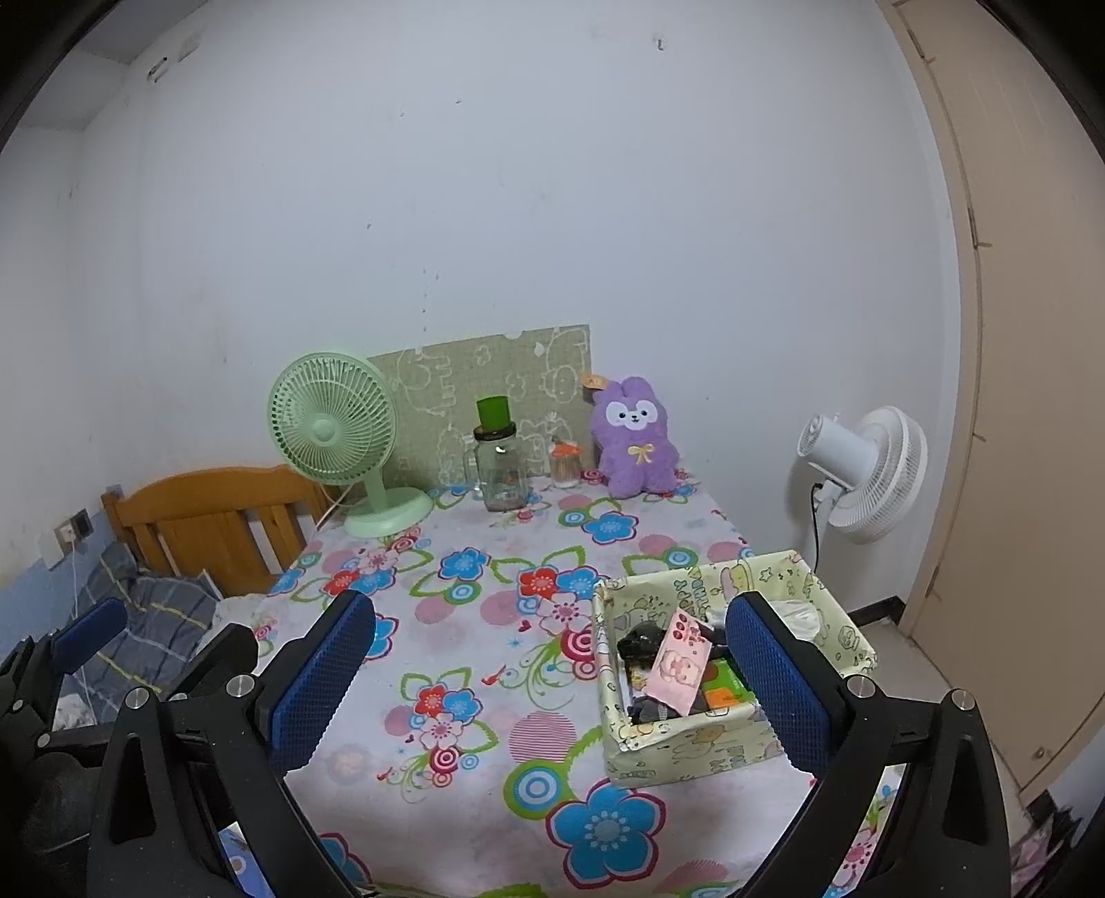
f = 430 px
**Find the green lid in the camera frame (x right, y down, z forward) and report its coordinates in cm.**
(-8.9, -10.1, 66.8)

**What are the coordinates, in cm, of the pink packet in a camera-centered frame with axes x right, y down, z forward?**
(10.2, 13.5, 28.9)

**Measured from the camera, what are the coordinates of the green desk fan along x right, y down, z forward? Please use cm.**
(-31.5, -9.2, 55.6)

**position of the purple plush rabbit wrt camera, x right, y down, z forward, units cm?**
(13.3, -9.2, 71.2)

